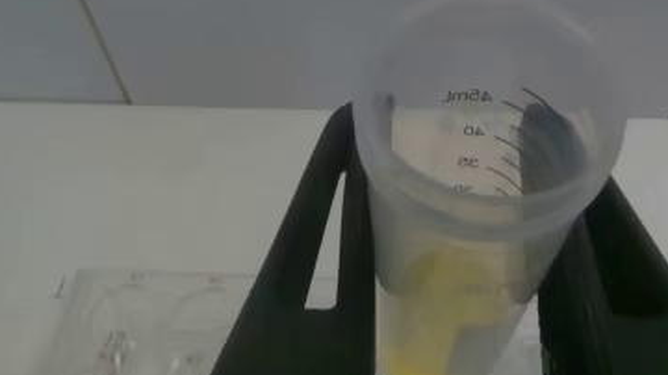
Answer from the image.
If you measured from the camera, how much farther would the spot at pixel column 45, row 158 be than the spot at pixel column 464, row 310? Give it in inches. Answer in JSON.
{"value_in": 13.7}
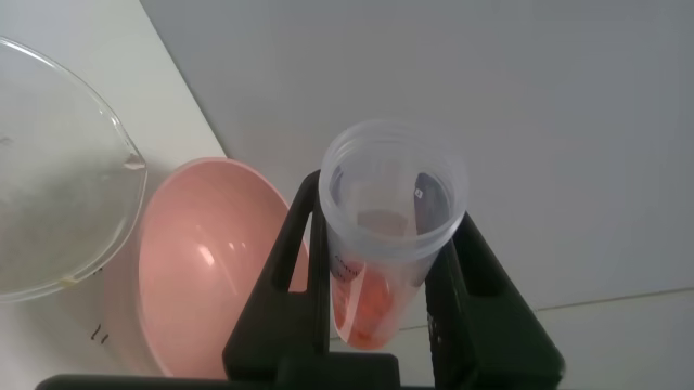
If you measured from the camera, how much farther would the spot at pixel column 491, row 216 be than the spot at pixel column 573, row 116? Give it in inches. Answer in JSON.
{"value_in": 1.9}
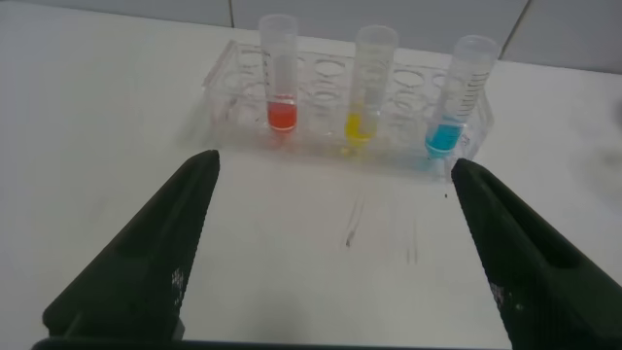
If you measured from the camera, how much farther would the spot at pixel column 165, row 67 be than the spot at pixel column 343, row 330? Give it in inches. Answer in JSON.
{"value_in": 8.2}
